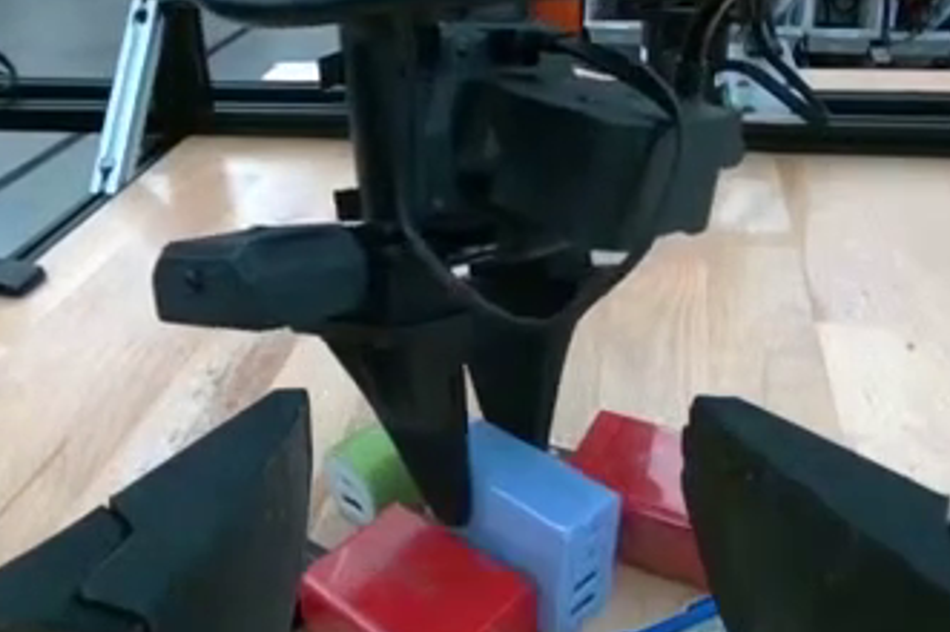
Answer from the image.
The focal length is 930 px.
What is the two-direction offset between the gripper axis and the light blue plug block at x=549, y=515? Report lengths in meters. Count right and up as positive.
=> (0.032, -0.106)
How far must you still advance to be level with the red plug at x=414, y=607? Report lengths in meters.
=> 0.118
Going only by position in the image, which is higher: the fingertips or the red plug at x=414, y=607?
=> the fingertips
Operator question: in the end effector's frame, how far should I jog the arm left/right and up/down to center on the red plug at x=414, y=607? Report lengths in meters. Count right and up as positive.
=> (-0.007, -0.128)
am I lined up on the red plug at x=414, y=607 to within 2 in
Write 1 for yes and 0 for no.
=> 0
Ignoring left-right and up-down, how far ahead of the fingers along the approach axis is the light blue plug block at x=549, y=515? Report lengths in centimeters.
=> 13.1
